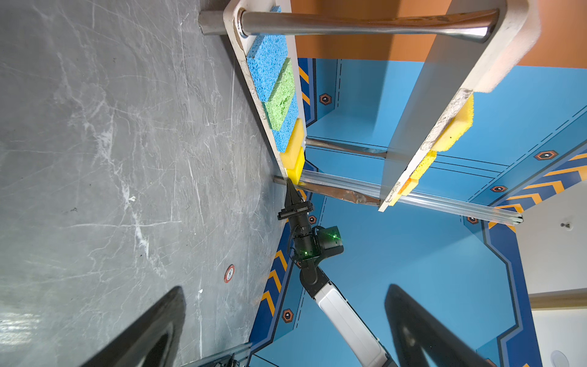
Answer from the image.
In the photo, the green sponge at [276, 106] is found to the left of the gripper.
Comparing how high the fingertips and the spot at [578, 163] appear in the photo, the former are lower.
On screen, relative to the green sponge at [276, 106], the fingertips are lower.
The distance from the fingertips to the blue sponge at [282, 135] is 37.8 centimetres.
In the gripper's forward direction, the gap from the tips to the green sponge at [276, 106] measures 33.1 centimetres.
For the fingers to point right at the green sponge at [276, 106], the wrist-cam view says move up.
